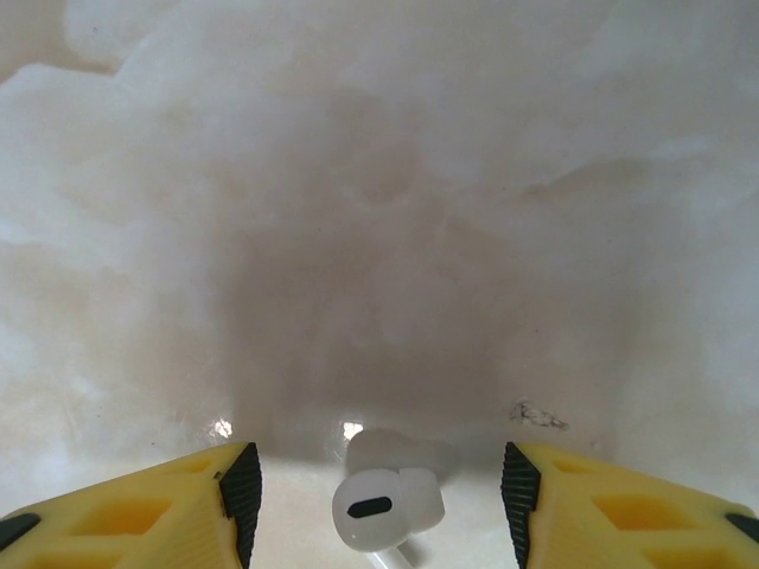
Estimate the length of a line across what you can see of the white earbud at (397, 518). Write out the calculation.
Actual size: about 2.3 cm
Edges: (335, 520), (443, 517)
Apparent size = sqrt((443 - 335)^2 + (520 - 517)^2) = 108 px
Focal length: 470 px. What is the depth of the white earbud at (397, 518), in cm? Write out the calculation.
Depth = focal length * actual size / apparent size = 470 * 2.3 / 108 = 10.0 cm
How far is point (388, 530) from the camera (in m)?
0.096
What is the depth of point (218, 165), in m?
0.089
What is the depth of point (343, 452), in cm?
10.1
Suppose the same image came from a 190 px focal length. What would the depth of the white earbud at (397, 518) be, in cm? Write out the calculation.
Depth = focal length * actual size / apparent size = 190 * 2.3 / 108 = 4.0 cm
